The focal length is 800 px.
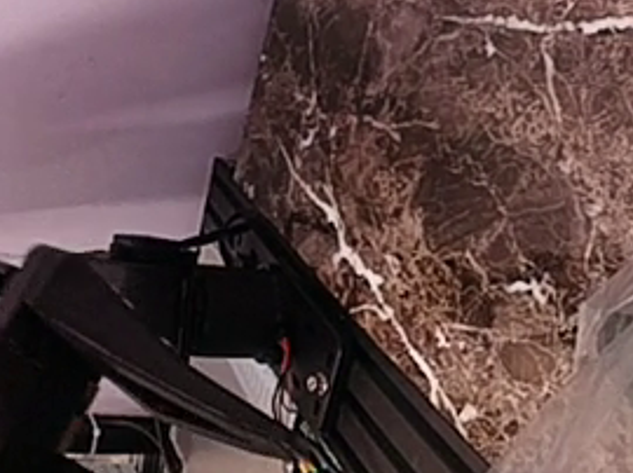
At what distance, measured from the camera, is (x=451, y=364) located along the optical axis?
1.241ft

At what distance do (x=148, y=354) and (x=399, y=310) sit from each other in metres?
0.244

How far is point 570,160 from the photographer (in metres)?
0.312

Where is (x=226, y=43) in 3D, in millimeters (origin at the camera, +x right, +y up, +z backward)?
(-80, 166, -680)

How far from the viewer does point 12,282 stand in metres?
0.207

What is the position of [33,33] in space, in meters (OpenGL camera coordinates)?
(-0.236, 0.161, -0.622)

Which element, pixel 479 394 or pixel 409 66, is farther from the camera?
pixel 409 66

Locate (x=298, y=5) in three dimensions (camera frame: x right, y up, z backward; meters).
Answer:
(-0.015, 0.172, -0.583)

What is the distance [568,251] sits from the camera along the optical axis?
310mm

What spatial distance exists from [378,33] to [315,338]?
0.618 feet

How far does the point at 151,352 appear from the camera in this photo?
0.198 metres

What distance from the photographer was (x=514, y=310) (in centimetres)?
33.8

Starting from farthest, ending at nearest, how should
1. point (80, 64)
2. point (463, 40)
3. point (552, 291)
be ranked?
point (80, 64) > point (463, 40) > point (552, 291)

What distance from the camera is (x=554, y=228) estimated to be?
12.57 inches

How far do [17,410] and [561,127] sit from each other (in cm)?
23.3

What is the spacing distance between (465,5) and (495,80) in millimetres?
51

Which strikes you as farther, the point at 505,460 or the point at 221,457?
the point at 221,457

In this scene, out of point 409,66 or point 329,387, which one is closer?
point 409,66

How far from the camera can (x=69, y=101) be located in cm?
65.6

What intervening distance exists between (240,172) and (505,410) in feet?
1.244

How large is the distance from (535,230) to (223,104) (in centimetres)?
42.8

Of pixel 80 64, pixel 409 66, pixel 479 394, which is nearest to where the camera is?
pixel 479 394

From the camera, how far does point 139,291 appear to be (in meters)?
0.475
